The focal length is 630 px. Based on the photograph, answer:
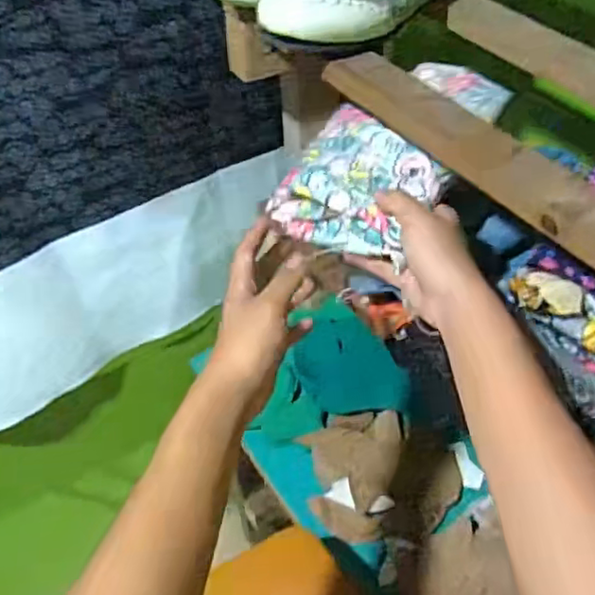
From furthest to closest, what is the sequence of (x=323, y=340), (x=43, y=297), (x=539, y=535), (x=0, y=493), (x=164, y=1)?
1. (x=0, y=493)
2. (x=323, y=340)
3. (x=43, y=297)
4. (x=164, y=1)
5. (x=539, y=535)

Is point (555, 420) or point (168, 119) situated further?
point (168, 119)

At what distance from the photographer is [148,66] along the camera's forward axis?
657mm

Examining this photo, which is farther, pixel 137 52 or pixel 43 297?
pixel 43 297

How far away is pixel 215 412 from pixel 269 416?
1.541ft

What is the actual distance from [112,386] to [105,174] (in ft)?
1.24

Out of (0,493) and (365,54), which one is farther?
(0,493)

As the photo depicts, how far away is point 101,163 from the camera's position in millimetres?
698

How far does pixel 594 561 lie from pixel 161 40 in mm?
589

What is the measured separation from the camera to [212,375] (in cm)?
37.9

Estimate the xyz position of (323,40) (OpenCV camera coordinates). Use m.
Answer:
(0.020, -0.191, 0.462)

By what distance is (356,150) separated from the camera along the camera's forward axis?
1.570 ft

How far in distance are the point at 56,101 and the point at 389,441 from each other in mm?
529

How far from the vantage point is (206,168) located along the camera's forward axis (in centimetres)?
78.4

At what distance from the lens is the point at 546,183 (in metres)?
0.38

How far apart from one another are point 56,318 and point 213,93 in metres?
0.36

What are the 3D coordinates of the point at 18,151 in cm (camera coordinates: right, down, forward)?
(-27.6, -14.5, 63.0)

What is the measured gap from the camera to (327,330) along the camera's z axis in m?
0.90

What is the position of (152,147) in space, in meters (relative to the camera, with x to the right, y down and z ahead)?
(-0.165, -0.173, 0.722)

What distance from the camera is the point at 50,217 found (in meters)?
0.70

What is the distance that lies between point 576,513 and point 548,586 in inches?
1.50

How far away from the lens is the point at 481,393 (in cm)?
37.7

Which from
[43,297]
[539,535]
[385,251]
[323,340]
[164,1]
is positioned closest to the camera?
[539,535]
